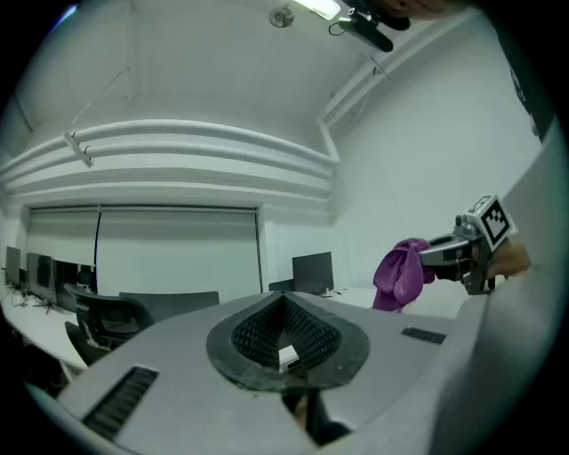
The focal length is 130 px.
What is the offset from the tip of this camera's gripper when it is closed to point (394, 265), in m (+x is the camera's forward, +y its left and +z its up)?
(0.096, -0.200, -0.020)

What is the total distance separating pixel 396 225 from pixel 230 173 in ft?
5.744

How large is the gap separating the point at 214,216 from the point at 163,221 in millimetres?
519

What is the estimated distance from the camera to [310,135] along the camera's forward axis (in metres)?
2.027

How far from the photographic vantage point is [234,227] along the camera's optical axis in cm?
136.5

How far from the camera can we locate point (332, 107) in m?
1.379

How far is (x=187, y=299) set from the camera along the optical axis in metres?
0.778

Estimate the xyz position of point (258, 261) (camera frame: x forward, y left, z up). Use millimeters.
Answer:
(1397, 276, -382)

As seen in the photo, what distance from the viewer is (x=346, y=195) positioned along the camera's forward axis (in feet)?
5.626

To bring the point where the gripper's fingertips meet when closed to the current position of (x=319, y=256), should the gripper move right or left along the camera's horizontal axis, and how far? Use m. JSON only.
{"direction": "right", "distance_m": 0.352}

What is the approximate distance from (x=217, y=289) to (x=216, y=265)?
0.232m

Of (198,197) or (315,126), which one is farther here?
(315,126)

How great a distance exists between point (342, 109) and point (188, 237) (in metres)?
2.499

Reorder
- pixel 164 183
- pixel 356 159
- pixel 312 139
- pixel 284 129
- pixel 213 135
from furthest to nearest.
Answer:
1. pixel 312 139
2. pixel 284 129
3. pixel 356 159
4. pixel 164 183
5. pixel 213 135

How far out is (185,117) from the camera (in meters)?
1.087

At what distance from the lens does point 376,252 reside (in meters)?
1.338

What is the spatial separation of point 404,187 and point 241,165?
5.522 feet

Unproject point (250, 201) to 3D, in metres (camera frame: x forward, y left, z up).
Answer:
(1.320, 0.341, 0.253)

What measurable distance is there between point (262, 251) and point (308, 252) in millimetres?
534

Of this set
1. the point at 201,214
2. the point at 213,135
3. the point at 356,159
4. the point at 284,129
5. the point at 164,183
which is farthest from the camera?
the point at 284,129

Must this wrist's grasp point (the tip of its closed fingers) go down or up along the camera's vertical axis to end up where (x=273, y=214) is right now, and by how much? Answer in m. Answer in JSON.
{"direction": "up", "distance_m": 0.176}

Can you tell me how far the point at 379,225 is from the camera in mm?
1338

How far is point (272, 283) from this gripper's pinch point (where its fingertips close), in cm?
111.4

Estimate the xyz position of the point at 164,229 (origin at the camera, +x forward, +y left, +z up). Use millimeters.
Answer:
(1020, 1135, -33)

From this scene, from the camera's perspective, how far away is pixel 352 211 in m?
1.635

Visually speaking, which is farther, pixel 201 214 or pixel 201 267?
pixel 201 214

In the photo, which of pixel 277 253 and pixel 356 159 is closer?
pixel 277 253
